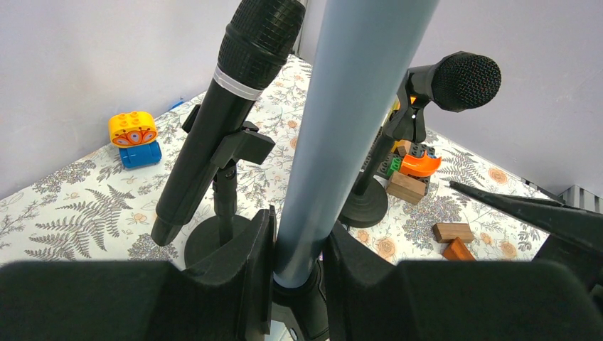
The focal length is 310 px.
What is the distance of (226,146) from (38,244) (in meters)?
0.34

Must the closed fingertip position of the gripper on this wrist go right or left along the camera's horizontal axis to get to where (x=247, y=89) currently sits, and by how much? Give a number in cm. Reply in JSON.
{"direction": "left", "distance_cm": 3.6}

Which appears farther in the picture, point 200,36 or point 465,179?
point 465,179

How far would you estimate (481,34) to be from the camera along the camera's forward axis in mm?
578

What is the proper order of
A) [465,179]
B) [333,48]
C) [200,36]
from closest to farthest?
[333,48] → [200,36] → [465,179]

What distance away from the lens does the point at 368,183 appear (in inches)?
18.82

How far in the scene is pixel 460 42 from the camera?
604mm

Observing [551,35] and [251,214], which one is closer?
[251,214]

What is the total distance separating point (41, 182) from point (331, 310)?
51.9 cm

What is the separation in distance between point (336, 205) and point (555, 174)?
0.77m

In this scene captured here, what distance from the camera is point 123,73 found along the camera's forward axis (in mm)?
468

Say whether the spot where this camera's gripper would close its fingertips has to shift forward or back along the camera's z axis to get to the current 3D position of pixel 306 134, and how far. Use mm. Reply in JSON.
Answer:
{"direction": "back", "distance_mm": 69}

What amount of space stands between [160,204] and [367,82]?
0.24 meters

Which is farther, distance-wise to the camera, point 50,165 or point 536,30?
point 536,30

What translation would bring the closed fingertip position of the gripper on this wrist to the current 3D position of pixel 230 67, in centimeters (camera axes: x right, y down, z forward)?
(-4.6, -8.9, 5.2)

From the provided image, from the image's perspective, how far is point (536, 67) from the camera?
0.56m

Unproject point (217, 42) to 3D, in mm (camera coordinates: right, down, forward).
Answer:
(-167, -258, 598)

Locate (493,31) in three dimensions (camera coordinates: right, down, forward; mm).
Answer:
(355, -266, 565)

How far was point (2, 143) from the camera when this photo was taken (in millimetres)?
382

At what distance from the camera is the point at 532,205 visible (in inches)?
7.15

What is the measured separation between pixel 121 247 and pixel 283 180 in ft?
0.83

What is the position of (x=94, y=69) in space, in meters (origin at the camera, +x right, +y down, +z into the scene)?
(-0.294, -0.147, 0.428)

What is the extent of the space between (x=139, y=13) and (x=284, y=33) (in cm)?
35.8

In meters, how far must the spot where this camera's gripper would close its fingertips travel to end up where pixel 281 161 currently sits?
0.40

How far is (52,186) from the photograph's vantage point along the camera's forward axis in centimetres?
43.7

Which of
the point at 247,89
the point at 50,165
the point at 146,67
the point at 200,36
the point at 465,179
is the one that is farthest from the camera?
the point at 465,179

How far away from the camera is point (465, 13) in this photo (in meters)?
0.57
